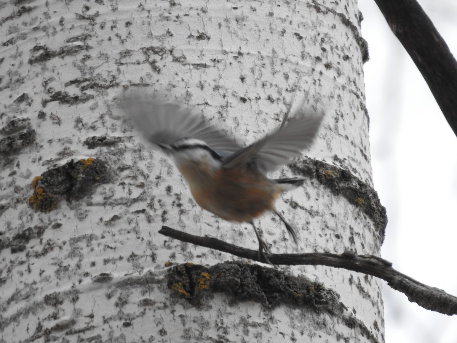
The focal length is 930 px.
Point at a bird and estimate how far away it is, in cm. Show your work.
Location: (228, 160)
Edges: (129, 115), (295, 188)
Size in pixels = sqrt((295 - 129)**2 + (188 - 115)**2) = 181 px
Real size ~ 10.0 cm
Distance from the camera = focal length * real size / size in pixels = 930 * 10.0 / 181 = 51.4 cm
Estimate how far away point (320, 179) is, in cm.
51.8
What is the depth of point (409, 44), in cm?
46.8
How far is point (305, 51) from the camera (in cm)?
55.8
